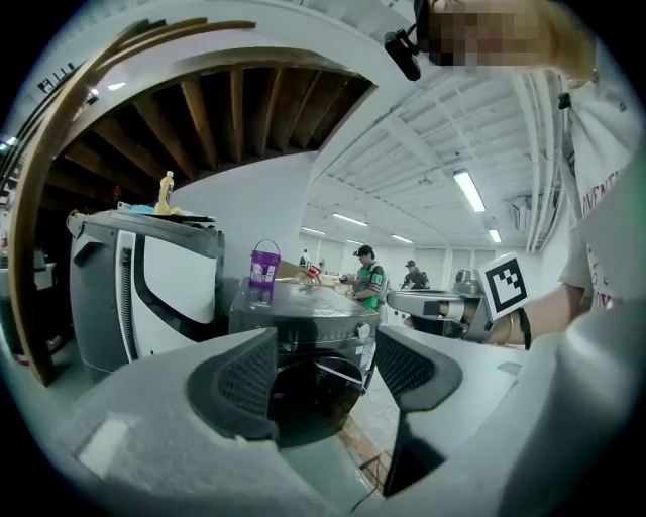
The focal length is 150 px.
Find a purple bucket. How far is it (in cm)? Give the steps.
Location: (265, 263)
Edges: (252, 263), (278, 265)
Size in pixels = sqrt((278 - 252)**2 + (265 - 263)**2) = 26 px
Real size ~ 13.6 cm
Depth = focal length * real size / size in pixels = 150 * 13.6 / 26 = 78.5 cm
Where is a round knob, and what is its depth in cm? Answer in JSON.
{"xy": [361, 329], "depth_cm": 56.4}
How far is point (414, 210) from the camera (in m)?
3.324
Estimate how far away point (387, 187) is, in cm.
269.6
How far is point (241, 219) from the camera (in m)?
1.604
